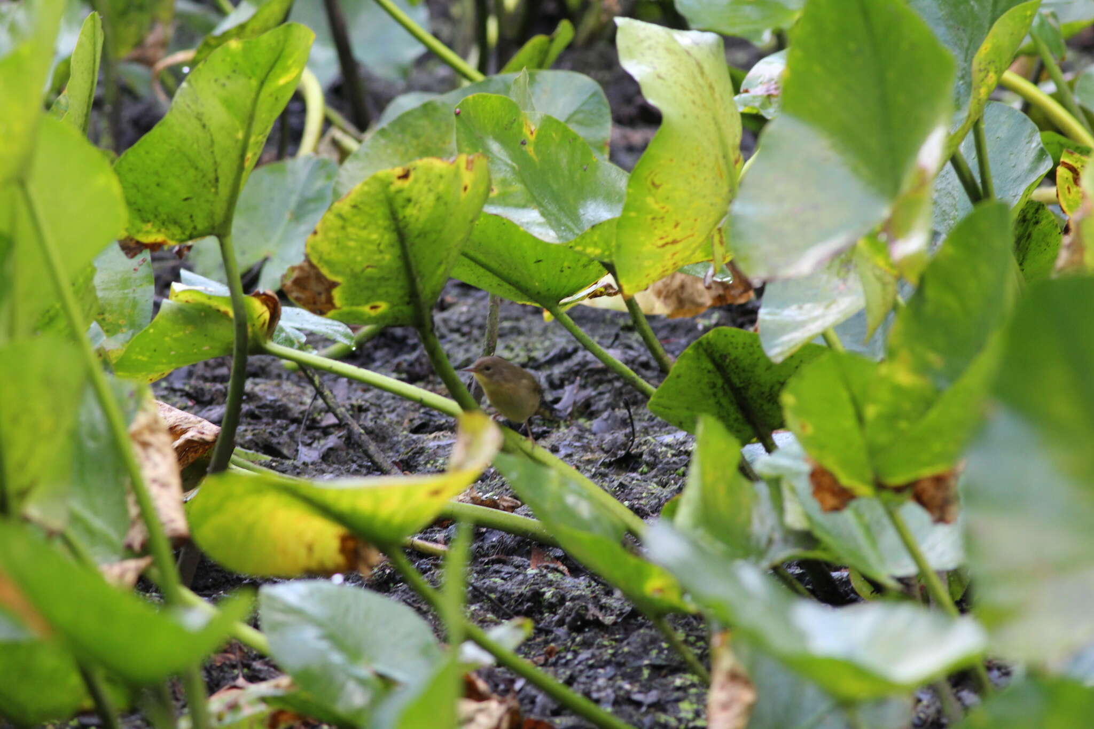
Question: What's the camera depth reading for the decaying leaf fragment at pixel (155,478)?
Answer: 43.3 inches

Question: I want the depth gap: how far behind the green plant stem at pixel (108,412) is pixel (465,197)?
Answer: 8.1 inches

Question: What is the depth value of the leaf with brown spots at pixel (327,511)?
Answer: 42.6 inches

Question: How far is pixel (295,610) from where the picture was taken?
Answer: 41.6 inches

